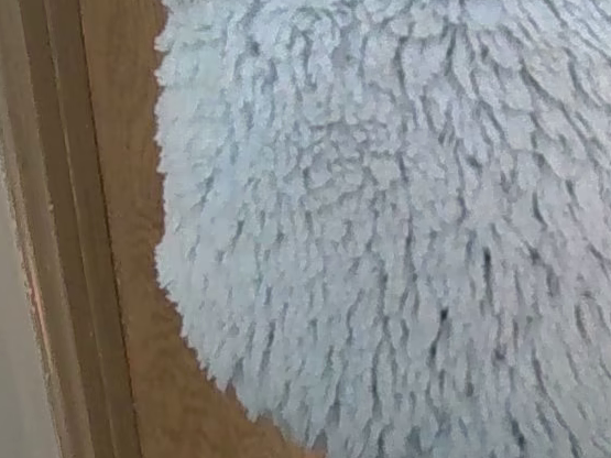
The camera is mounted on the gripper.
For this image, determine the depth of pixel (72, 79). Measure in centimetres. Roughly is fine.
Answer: 48 cm
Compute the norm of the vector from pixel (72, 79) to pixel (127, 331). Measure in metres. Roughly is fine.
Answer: 0.20 m
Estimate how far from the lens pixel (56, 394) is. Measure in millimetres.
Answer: 527 mm
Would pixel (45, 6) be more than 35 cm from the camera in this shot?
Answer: Yes
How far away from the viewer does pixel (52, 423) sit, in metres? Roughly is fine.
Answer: 0.54 m
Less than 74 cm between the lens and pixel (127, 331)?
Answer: Yes
